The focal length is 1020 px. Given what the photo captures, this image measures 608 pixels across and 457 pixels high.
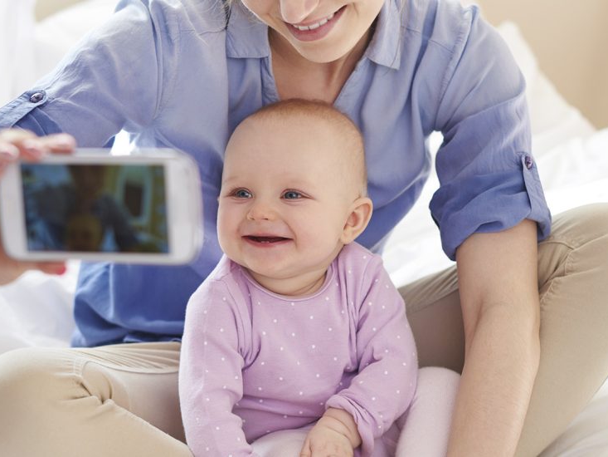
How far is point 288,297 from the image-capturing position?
1.02m

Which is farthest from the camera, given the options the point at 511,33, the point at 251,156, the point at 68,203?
the point at 511,33

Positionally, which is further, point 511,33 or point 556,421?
point 511,33

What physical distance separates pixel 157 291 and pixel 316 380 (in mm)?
264

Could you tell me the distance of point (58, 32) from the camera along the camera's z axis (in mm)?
1696

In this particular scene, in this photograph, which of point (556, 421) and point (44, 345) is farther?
point (44, 345)

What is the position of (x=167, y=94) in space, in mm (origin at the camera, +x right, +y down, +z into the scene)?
(-140, -138, 1051)

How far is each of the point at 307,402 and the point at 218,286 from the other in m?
0.14

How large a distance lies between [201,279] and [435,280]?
0.88ft

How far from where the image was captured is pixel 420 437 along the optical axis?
3.25 feet

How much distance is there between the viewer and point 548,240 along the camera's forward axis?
1.11 metres

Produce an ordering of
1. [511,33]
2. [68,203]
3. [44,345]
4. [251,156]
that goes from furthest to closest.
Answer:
[511,33] → [44,345] → [251,156] → [68,203]

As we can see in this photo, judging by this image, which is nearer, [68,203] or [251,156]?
[68,203]

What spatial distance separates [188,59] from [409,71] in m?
0.24

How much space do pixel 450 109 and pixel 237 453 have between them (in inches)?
17.9

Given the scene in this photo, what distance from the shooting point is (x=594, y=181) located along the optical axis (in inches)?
66.3

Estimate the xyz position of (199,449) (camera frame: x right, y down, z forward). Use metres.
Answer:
(-0.09, 0.20, 0.92)

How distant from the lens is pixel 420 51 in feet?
3.69

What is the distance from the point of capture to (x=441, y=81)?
3.68 feet

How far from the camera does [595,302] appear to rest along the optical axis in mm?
1029

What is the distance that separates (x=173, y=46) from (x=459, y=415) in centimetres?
46

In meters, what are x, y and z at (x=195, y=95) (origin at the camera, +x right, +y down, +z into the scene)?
(-0.11, -0.14, 1.06)

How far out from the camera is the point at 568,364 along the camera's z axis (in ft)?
3.33
